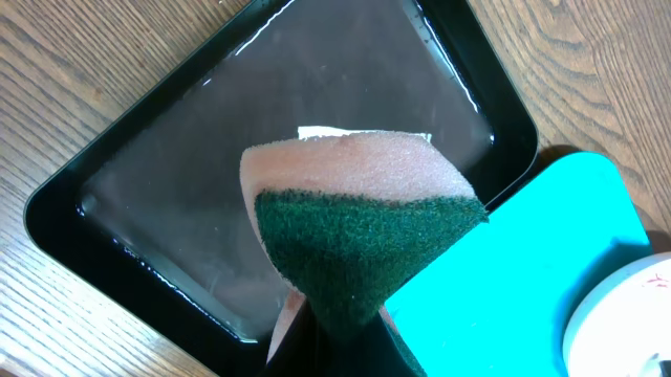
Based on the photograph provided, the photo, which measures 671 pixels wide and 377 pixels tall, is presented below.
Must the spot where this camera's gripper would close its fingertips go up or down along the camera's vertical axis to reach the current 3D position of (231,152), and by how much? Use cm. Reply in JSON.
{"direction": "up", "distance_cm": 5.8}

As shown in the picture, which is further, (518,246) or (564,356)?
(564,356)

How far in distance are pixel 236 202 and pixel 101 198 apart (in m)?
0.084

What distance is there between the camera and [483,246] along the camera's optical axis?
0.287 m

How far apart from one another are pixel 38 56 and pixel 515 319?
0.411 meters

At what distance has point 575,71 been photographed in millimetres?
263

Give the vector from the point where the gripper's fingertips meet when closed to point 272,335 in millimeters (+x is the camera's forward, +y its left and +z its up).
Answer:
(175, 50, -83)

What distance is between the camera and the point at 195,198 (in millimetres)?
229

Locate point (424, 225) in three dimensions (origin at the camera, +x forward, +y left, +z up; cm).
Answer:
(8.0, -2.0, -0.8)

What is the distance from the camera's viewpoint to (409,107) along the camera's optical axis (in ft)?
0.791

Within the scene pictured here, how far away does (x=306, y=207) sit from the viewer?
3.04 inches

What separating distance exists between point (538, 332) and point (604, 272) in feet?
0.279

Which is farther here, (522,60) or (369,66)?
(522,60)

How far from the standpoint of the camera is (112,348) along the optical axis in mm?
252

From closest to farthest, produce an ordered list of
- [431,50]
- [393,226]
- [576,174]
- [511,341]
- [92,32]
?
1. [393,226]
2. [92,32]
3. [431,50]
4. [576,174]
5. [511,341]

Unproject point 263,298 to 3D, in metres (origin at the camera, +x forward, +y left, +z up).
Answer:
(0.260, 0.056, -0.084)

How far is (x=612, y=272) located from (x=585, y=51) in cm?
21.1

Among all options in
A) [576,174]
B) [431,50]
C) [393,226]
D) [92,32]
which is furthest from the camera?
[576,174]

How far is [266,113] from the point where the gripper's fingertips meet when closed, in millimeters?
159

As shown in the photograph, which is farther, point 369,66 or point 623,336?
point 623,336

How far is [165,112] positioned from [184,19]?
2.23 inches

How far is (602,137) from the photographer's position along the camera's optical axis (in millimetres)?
285

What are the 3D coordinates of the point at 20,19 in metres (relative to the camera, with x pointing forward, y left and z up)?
(0.187, 0.175, 0.094)

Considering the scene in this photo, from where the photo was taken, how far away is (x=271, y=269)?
0.836 ft

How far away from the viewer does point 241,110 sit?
219 mm

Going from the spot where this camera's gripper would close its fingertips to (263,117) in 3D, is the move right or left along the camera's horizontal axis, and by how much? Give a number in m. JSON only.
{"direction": "left", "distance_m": 0.047}

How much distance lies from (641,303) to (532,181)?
0.619ft
